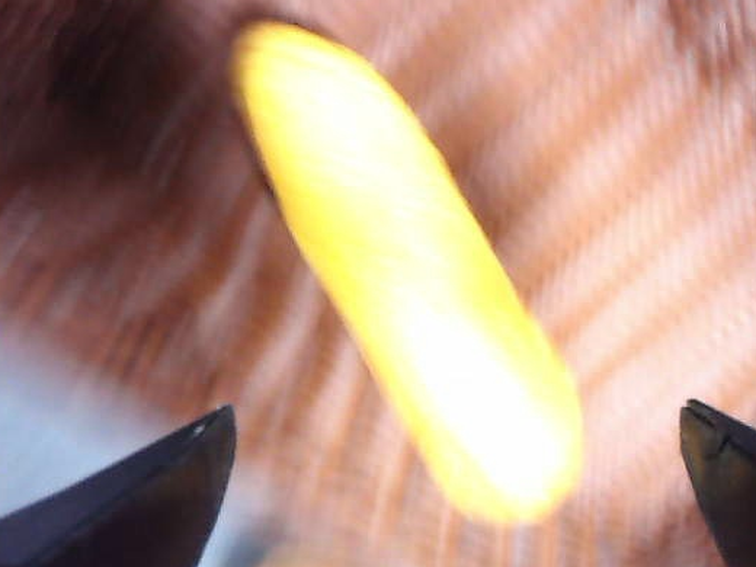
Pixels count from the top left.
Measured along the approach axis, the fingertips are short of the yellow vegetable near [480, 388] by 5.7 cm.
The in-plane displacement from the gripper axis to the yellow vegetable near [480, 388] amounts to 0.6 cm to the right and 2.3 cm down.
